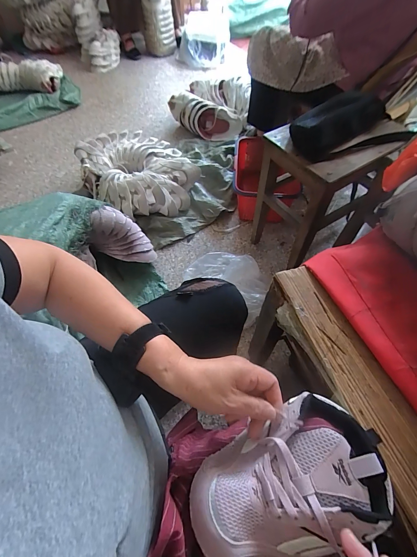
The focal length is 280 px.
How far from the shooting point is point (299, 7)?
794 millimetres

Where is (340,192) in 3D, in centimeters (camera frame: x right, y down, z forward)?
(54.1, -35.2, 113.7)

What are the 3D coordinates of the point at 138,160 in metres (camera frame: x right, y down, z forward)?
(-0.291, -0.488, 1.147)

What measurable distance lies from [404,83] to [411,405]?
37.54 inches

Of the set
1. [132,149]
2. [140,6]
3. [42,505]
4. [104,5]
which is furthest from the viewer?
[104,5]

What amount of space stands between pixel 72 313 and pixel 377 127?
2.707 feet

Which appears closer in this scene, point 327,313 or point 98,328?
point 98,328

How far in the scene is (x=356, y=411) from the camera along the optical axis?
0.340 meters

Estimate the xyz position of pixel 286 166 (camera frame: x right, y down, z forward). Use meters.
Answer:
(0.198, -0.283, 0.701)

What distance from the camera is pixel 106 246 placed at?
92.5cm

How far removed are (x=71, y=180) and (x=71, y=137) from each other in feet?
1.135

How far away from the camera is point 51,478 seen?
18.3 cm

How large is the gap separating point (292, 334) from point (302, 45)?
3.191 feet

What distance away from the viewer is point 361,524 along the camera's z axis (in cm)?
25.7

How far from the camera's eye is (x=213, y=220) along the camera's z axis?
111.0 centimetres

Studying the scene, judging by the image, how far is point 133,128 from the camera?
4.861 ft

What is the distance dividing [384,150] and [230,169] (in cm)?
68.8

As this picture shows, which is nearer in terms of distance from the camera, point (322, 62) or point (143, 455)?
point (143, 455)

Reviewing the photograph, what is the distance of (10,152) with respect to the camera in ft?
4.376

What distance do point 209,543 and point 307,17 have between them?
1187 mm

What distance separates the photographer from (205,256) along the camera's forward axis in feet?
3.270

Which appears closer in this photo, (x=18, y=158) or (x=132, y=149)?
(x=132, y=149)

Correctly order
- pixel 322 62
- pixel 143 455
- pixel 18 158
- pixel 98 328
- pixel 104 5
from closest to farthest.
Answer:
pixel 143 455
pixel 98 328
pixel 322 62
pixel 18 158
pixel 104 5
